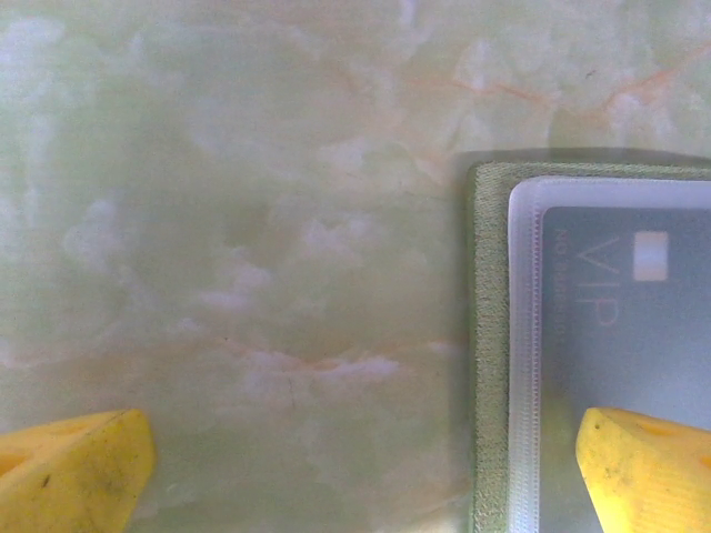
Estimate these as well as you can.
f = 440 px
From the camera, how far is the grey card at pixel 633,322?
Close to 0.097 m.

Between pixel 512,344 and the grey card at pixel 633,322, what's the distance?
Around 0.028 m.

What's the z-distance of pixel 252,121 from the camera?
That's 0.095 m.

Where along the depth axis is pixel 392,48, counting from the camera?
Close to 0.099 m.

